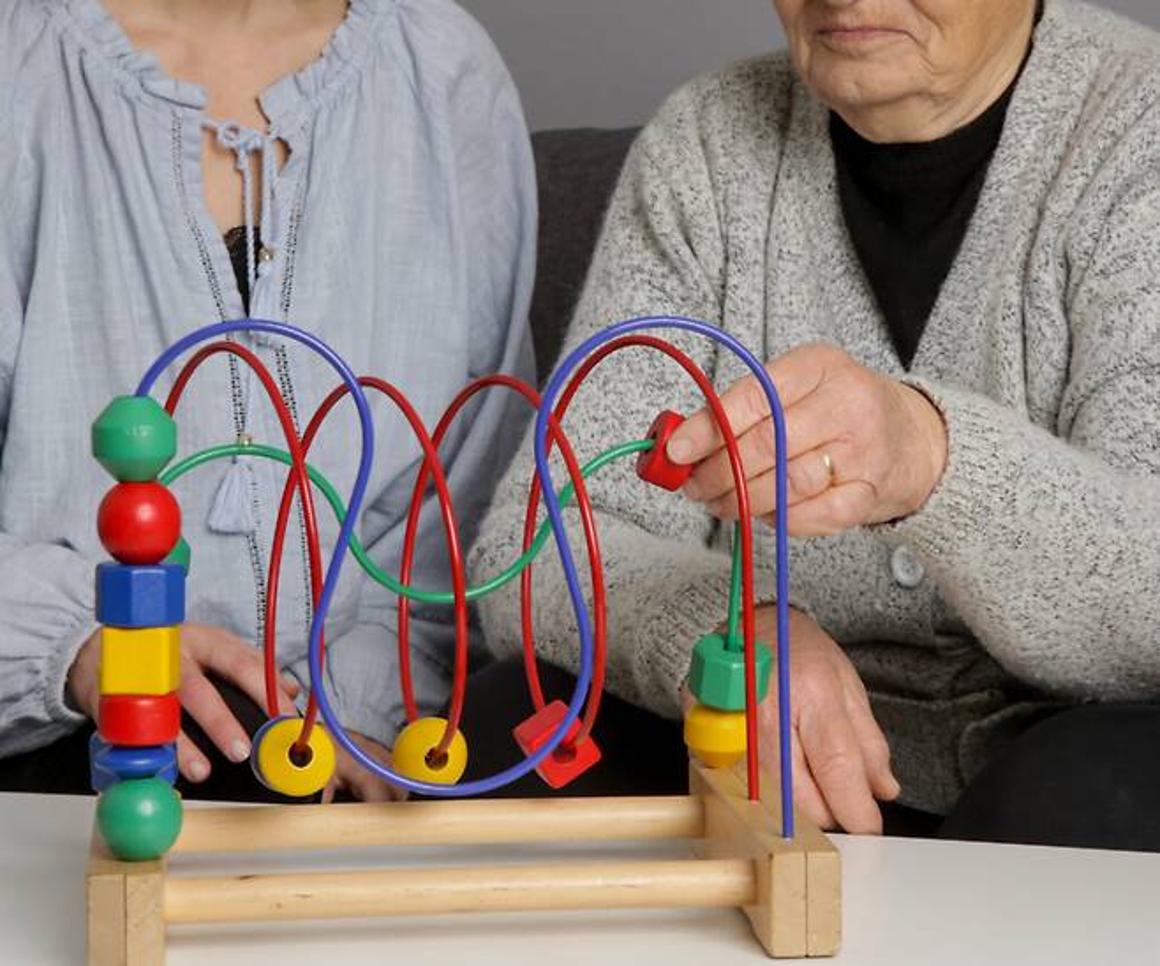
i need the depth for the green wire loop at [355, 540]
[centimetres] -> 103.3 cm
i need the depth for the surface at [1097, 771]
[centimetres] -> 116.3 cm
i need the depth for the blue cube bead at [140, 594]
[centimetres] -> 99.2 cm
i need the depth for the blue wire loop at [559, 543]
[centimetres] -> 98.3 cm
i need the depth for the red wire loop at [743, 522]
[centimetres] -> 101.7 cm
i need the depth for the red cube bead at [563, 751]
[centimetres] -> 108.6 cm
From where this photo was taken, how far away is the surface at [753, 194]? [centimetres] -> 147.4 cm
